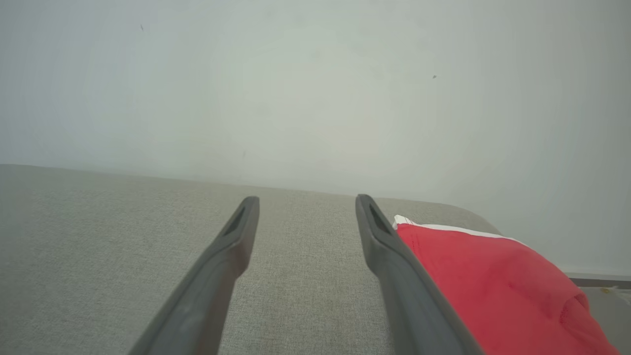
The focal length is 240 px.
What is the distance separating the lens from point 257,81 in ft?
1.618

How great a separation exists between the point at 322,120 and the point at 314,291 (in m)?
0.383

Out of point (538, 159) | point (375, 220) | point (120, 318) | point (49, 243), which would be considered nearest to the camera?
point (375, 220)

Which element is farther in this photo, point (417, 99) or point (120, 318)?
point (417, 99)

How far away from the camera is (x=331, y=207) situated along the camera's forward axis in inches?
15.44

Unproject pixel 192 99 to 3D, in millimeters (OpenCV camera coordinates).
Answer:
(-266, -208, 514)

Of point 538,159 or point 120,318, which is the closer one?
point 120,318

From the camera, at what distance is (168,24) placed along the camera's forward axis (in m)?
0.451

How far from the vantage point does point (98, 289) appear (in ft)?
0.719

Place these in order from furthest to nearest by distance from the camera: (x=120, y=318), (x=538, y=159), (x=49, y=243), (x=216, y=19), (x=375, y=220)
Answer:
(x=538, y=159) → (x=216, y=19) → (x=49, y=243) → (x=120, y=318) → (x=375, y=220)

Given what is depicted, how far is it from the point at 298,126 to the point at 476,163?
0.416m

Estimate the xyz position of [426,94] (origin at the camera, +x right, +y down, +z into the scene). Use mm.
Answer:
(225, -209, 491)

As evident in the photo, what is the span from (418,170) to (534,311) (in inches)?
15.68

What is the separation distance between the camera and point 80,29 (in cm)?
45.6

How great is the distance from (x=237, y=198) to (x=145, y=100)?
349 millimetres

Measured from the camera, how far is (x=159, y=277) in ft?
0.778

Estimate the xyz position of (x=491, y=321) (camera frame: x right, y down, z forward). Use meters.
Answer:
(0.143, 0.103, 0.192)

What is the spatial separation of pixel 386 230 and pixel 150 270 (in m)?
0.256

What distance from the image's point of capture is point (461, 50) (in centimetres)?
45.3

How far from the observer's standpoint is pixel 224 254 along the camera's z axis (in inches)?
3.09

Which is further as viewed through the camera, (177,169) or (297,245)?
(177,169)

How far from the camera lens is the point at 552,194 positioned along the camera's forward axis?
1.907 feet

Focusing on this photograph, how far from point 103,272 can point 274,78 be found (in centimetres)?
42.7
